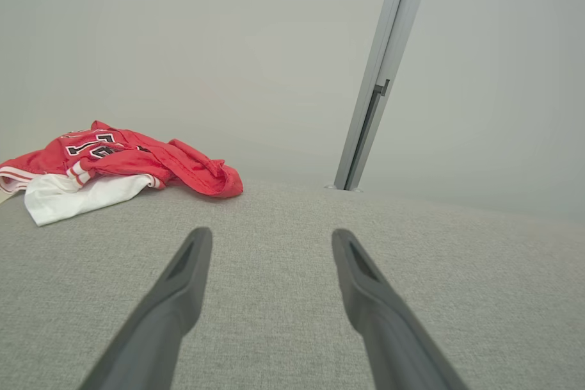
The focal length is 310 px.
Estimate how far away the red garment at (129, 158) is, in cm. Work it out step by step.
Physical span ≈ 26.0 cm
Opposite edges: (22, 156), (223, 160)
Span in pixels = √((223 − 22)² + (160 − 156)²) = 201 px
Distance = focal length × physical span ÷ span in pixels = 310 × 26.0 ÷ 201 = 40.1 cm
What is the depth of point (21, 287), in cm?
23.9
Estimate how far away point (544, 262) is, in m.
0.372
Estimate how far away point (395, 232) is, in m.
0.378
